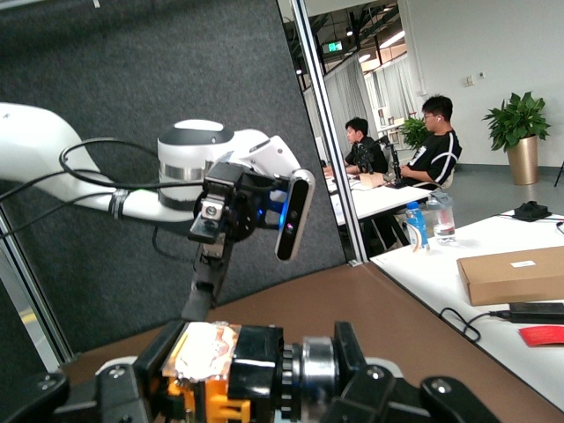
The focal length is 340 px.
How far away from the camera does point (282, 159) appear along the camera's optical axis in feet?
1.230

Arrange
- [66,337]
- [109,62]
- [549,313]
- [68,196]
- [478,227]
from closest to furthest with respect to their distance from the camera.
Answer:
[68,196]
[549,313]
[109,62]
[66,337]
[478,227]

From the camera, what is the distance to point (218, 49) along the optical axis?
4.082ft

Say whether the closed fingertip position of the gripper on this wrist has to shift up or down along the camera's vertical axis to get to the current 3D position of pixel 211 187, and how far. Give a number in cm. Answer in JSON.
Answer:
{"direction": "up", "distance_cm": 8.6}

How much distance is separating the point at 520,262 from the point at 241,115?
3.354 ft

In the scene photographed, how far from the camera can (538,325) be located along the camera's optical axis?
30.48 inches

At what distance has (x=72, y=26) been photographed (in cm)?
114.8

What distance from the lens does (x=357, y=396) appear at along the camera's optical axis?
0.099 meters

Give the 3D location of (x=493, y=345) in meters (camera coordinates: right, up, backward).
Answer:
(0.468, -0.295, -0.754)

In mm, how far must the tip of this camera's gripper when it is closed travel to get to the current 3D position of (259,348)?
28

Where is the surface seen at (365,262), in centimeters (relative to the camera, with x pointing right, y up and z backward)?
(32.3, -19.6, -136.0)

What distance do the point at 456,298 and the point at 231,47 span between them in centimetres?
113.1

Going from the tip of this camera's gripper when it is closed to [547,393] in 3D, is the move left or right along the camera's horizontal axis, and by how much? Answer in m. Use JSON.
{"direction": "right", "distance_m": 0.486}

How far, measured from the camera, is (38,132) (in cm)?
40.6

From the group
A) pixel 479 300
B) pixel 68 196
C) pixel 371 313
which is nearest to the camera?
pixel 68 196

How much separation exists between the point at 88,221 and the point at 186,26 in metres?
0.791

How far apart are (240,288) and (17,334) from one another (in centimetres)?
77.6

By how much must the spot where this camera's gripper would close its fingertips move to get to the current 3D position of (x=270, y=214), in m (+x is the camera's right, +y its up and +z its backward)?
(-0.005, 0.058, -0.239)

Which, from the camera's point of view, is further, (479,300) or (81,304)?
(81,304)

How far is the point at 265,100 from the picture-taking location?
1.294 m

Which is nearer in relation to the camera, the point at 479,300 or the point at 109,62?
the point at 479,300

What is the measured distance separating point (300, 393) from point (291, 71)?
1.315m

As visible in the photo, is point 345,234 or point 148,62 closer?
point 148,62

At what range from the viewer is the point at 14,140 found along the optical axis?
0.395m

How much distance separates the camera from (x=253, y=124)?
4.260ft

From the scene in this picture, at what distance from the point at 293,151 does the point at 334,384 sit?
124.7 centimetres

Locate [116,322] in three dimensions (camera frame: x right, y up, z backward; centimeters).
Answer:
(-64.3, -41.9, -130.0)
